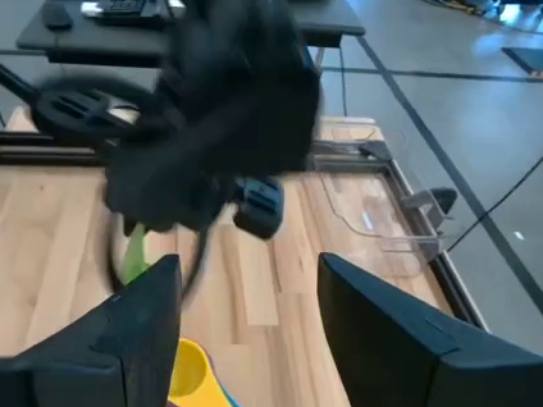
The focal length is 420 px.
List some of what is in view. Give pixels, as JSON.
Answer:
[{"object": "clear basket", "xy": [391, 209]}]

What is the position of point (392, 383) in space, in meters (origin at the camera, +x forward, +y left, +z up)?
(0.075, -0.020, -0.031)

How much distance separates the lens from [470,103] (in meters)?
2.925

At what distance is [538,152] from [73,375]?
301.9 cm

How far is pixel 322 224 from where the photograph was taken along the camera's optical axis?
27.72 inches

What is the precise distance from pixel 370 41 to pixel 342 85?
2.673ft

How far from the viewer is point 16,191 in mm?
633

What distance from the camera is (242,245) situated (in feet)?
2.107

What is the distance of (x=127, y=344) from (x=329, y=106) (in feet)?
8.731

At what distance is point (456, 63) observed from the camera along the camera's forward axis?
3.342m

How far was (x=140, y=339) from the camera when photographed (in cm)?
6.3

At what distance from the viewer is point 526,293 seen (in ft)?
5.972

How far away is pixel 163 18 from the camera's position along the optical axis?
3.162 ft

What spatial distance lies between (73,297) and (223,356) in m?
0.213

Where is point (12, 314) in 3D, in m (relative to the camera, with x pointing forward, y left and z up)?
(0.493, 0.331, -0.142)

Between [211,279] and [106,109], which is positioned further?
[211,279]

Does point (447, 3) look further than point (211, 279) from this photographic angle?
Yes

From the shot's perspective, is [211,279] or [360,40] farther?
[360,40]
